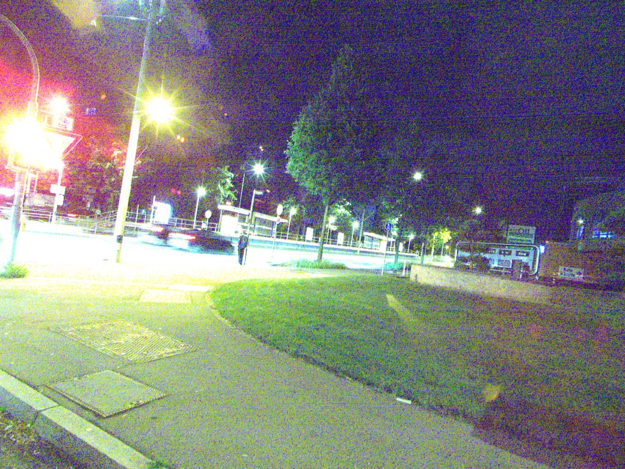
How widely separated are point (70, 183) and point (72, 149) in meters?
47.2

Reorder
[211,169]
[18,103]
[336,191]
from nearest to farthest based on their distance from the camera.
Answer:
[336,191]
[18,103]
[211,169]

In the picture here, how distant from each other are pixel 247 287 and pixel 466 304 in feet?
17.2

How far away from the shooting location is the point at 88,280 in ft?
29.6

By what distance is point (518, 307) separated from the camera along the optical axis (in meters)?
6.49

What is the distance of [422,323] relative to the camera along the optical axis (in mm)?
5841

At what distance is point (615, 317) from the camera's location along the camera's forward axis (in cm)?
672

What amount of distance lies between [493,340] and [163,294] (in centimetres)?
630

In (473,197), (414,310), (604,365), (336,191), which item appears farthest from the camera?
(473,197)

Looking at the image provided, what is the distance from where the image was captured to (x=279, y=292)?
8.27 m

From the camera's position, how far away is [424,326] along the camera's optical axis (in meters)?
5.76

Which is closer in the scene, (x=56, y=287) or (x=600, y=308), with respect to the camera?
(x=56, y=287)

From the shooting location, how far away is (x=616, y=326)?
615 centimetres

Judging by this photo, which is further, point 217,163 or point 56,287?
point 217,163

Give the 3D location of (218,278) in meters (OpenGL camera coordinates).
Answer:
(-2.85, -1.29, -11.74)

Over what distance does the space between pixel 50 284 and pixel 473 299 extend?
27.6 ft

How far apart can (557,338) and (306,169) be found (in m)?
20.6

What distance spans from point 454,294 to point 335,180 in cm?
1666

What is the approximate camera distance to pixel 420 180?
120 ft

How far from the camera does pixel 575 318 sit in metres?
6.30

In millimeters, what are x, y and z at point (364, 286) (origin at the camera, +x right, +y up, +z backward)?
(1083, -1047, -8042)

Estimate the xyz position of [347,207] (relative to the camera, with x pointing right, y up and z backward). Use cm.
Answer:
(246, 185, -2726)

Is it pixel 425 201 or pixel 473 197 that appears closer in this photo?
pixel 425 201
